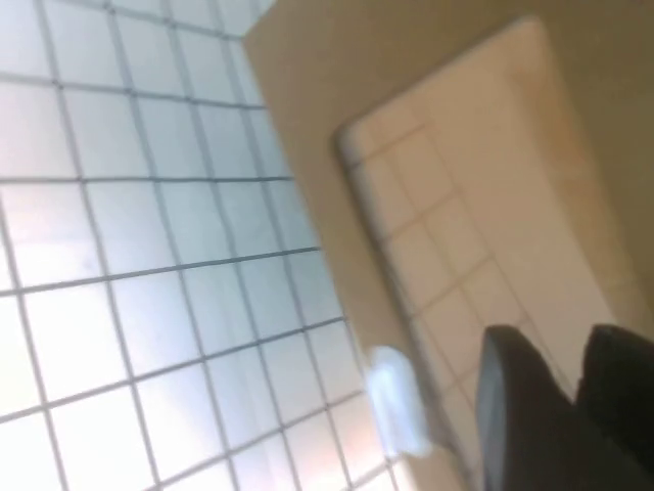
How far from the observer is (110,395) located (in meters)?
0.281

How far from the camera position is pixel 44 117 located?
0.301 m

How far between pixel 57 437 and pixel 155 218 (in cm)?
12.0

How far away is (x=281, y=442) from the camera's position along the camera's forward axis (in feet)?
1.117

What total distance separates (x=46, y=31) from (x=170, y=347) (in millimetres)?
173

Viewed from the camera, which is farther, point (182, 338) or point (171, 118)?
point (171, 118)

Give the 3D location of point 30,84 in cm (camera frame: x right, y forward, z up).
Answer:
(-14.0, 30.1, 8.1)

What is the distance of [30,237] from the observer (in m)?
0.278

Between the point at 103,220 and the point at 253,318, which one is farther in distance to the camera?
the point at 253,318

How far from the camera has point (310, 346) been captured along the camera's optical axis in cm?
38.2

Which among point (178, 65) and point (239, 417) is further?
point (178, 65)

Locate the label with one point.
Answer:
(400, 401)

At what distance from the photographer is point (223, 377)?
327 mm

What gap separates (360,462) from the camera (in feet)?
1.243

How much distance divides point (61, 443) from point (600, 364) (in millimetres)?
225

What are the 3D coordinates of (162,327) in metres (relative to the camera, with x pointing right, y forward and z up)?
(-0.078, 0.310, -0.038)

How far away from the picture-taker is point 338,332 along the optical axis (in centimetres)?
40.5

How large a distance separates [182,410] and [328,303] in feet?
0.442
